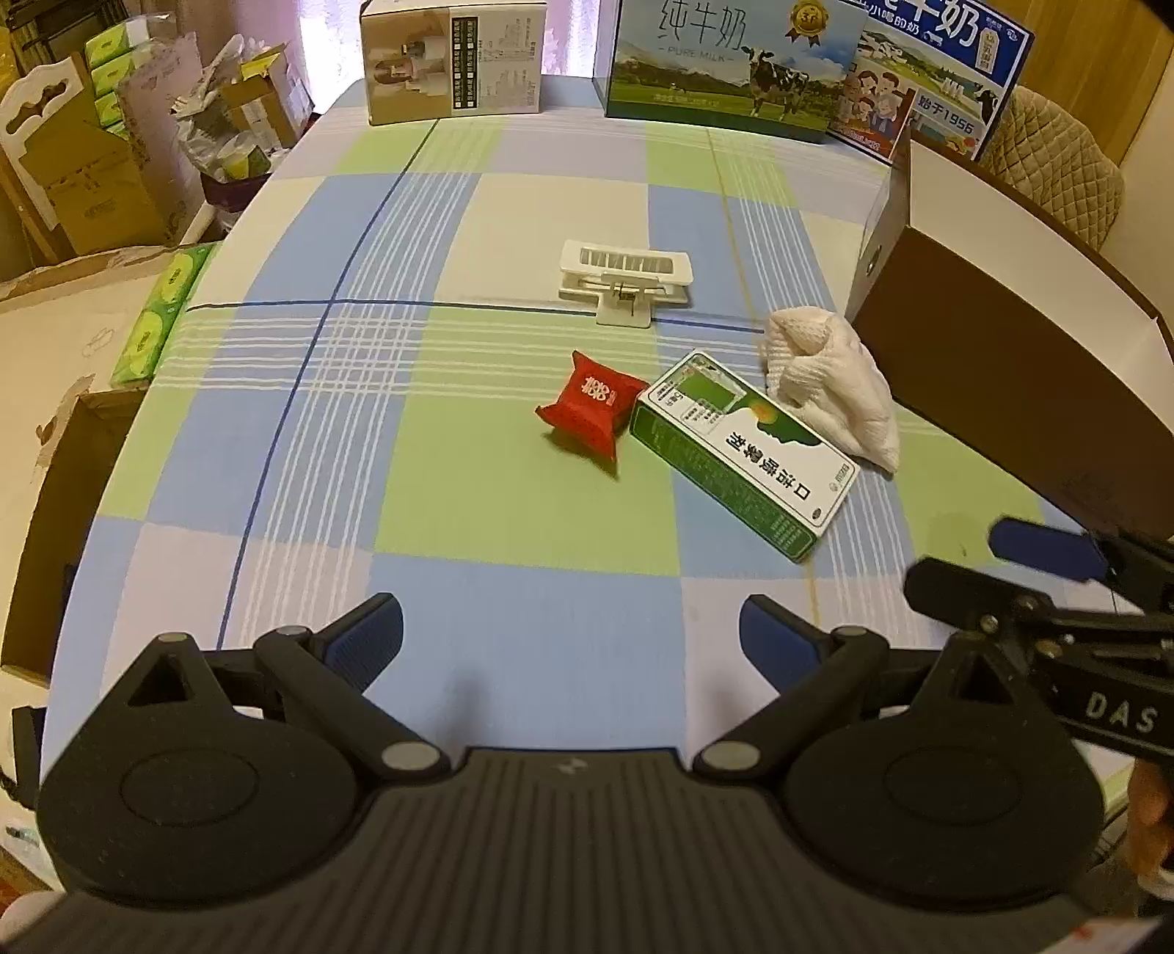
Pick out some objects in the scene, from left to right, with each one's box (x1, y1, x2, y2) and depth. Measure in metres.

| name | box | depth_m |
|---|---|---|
| green tissue pack | [111, 243, 216, 386] | 0.514 |
| cardboard box | [222, 45, 313, 153] | 0.727 |
| cardboard box | [360, 0, 546, 125] | 0.412 |
| red candy packet | [536, 351, 648, 460] | 0.276 |
| white plastic clip | [559, 239, 693, 328] | 0.325 |
| cardboard box | [596, 0, 867, 139] | 0.443 |
| green and white box | [630, 351, 859, 561] | 0.258 |
| white cloth | [765, 307, 900, 473] | 0.269 |

